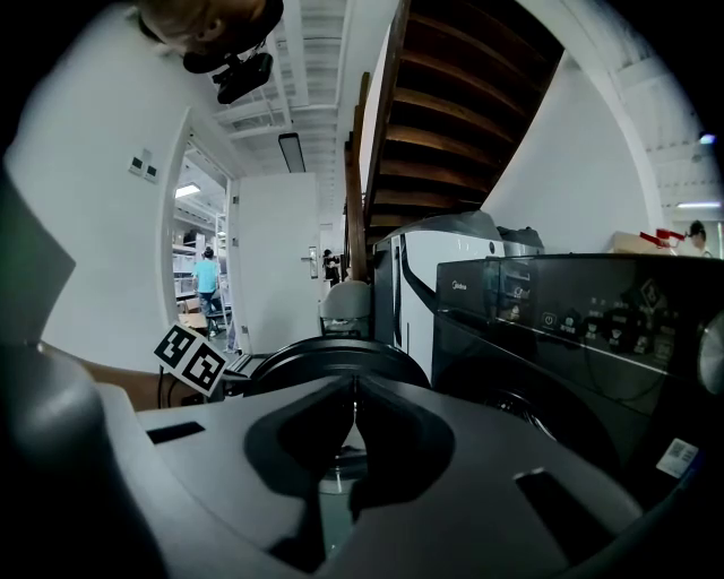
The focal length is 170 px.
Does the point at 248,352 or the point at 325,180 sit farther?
the point at 325,180

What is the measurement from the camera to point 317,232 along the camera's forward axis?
1.693m

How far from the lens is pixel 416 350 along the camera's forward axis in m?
0.720

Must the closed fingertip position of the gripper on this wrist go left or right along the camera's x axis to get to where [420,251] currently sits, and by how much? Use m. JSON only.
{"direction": "right", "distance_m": 0.277}

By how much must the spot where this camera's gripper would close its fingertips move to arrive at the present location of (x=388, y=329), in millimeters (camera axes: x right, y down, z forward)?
(185, 147, 832)

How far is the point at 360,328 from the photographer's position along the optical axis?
1272 mm

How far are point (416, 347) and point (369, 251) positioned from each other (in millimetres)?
1496

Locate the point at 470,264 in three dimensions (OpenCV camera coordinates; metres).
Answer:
(0.211, -0.056, 0.282)

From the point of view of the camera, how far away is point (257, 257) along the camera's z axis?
160.7cm

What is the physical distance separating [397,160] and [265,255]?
1.527 m

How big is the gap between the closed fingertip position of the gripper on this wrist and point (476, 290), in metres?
0.278

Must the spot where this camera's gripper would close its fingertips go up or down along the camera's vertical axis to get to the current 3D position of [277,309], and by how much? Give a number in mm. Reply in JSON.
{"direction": "down", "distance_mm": 106}

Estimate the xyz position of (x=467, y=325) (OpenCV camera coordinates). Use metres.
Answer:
(0.212, 0.059, 0.290)

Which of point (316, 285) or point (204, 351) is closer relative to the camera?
point (204, 351)

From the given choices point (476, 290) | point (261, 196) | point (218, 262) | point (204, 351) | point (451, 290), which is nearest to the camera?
point (204, 351)

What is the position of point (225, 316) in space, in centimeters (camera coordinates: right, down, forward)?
(-178.8, 29.8, 198.3)

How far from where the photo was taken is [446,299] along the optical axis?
1.206 ft

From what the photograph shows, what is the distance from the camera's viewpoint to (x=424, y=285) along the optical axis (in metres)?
0.680

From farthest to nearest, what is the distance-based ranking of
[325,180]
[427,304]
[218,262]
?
[325,180]
[218,262]
[427,304]

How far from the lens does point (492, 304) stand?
0.228m

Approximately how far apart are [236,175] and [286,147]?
0.622 metres

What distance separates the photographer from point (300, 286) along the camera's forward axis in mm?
1723

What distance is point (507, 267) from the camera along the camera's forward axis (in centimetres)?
19.8

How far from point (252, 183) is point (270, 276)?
3.447 feet

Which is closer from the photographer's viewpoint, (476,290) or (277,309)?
(476,290)

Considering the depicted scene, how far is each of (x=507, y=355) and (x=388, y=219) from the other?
5.637 feet

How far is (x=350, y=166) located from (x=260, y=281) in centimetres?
154.3
